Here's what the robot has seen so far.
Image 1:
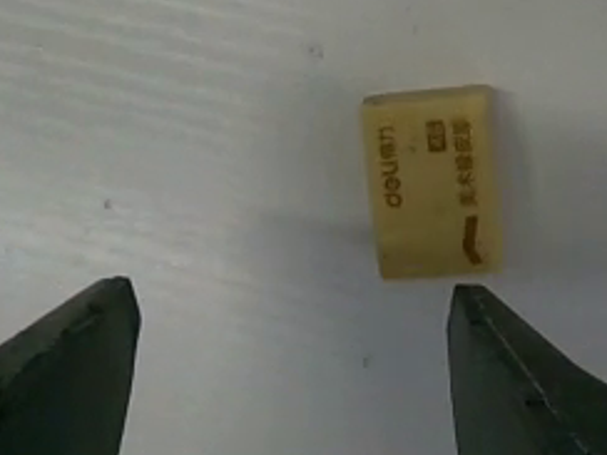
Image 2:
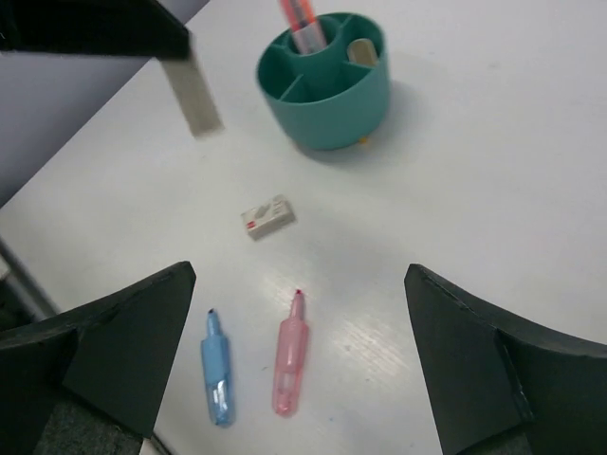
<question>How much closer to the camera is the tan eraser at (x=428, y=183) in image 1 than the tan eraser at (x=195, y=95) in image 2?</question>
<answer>5.3 cm</answer>
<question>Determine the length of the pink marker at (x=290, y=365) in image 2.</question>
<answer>11.7 cm</answer>
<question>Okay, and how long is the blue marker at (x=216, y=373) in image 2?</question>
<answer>11.4 cm</answer>
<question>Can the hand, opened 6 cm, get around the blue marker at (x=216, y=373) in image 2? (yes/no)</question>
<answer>yes</answer>
